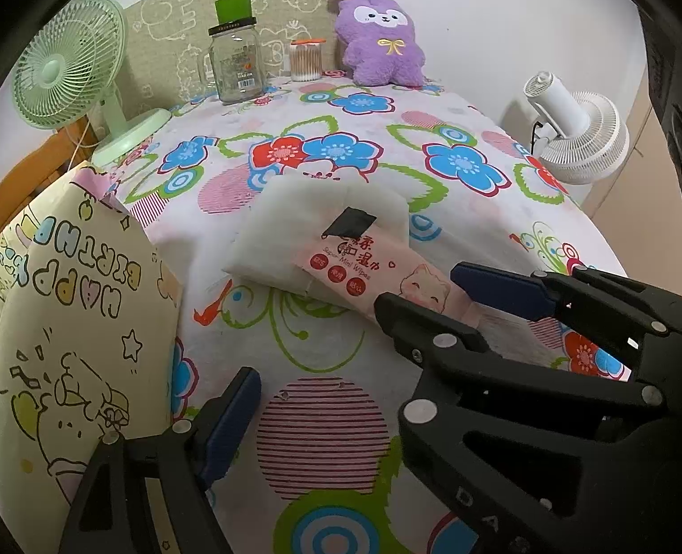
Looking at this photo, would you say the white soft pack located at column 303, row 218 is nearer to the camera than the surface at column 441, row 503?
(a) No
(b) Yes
a
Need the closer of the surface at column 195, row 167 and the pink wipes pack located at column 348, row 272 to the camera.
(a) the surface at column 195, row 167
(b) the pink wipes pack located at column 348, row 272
b
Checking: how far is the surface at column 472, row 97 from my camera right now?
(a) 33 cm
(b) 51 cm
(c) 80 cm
b
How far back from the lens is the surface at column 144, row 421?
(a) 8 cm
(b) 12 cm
a
